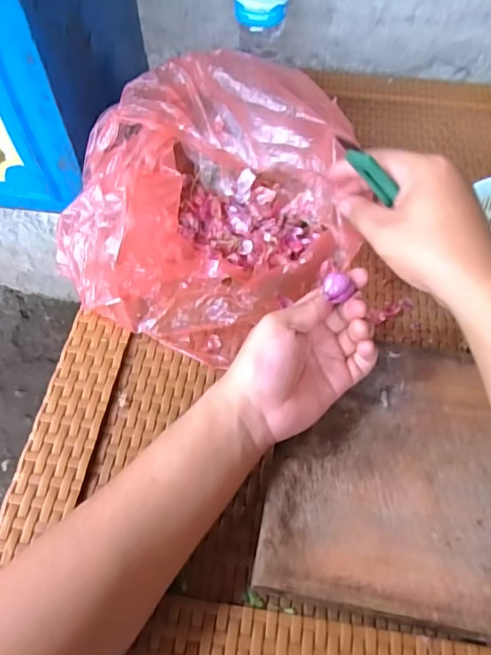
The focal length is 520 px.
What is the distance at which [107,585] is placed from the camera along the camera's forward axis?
323 millimetres

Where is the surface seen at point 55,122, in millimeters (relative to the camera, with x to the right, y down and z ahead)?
(-213, -231, 582)

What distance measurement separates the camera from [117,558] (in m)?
0.33

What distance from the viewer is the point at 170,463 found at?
1.198ft

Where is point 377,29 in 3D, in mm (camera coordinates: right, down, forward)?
(194, -438, 761)

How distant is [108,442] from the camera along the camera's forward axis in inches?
17.95

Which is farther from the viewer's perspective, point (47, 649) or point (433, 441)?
point (433, 441)

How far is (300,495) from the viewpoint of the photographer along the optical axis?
0.41 meters

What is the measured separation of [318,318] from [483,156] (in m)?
0.44

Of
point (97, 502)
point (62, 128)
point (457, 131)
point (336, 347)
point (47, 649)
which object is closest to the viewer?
point (47, 649)

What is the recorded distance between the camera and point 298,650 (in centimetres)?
36.8

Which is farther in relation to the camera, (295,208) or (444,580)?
(295,208)

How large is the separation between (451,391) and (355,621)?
0.20m

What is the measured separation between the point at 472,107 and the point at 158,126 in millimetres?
483

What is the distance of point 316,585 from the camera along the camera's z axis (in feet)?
1.19

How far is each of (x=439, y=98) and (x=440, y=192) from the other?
531 mm

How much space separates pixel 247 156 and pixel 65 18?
0.781 feet

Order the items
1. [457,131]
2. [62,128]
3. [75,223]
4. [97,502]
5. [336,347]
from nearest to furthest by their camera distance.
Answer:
1. [97,502]
2. [336,347]
3. [75,223]
4. [62,128]
5. [457,131]

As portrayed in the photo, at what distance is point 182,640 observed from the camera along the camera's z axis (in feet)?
1.21

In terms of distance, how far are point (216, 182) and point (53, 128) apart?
195 mm

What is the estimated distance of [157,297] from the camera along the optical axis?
50.2 cm

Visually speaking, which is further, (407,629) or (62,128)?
(62,128)

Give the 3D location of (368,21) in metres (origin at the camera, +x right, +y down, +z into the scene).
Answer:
(0.179, -0.445, 0.753)
